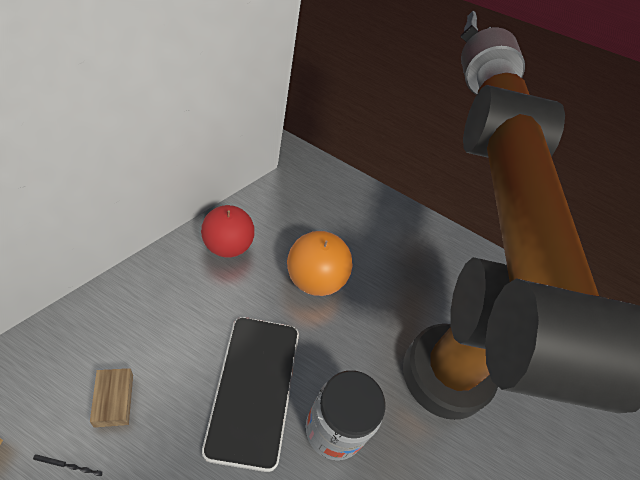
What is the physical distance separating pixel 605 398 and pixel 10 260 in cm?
51.3

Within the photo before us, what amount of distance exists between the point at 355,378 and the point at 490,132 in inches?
12.19

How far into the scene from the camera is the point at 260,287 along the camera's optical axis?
0.620 metres

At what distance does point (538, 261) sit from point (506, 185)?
11.4cm

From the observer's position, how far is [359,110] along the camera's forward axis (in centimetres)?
208.4

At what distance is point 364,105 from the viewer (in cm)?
210.9

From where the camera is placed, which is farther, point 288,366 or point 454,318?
point 288,366

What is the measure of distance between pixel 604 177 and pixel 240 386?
6.766 feet

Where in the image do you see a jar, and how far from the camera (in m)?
(345,415), 0.449 m

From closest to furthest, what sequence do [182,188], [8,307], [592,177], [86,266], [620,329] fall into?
[620,329]
[8,307]
[86,266]
[182,188]
[592,177]

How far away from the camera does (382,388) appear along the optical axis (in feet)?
1.871

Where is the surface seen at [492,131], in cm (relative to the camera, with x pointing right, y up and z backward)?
(19.3, 12.1, -55.8)

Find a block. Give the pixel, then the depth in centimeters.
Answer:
(112, 398), 49.6 centimeters

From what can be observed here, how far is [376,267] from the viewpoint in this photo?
2.187 feet

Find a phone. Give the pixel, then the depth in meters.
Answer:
(252, 396), 0.532 meters

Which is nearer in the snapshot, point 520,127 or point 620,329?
point 620,329

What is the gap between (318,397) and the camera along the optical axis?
47.3 cm

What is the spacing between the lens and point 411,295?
650 mm

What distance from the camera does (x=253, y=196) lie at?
702 millimetres

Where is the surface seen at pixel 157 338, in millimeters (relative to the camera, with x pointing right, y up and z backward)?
(-182, -111, -560)
